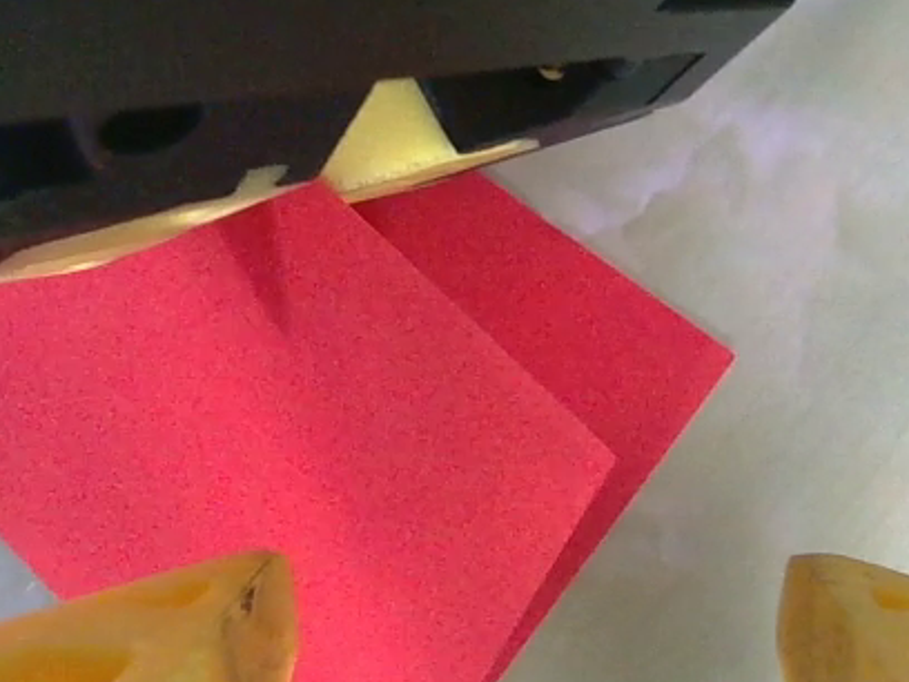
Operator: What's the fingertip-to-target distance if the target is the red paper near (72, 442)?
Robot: 9.4 centimetres
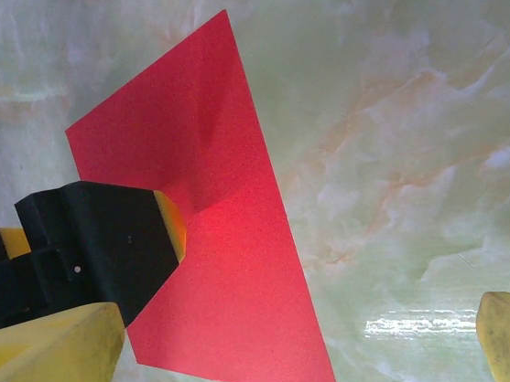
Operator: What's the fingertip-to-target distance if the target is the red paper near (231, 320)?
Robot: 12.8 centimetres
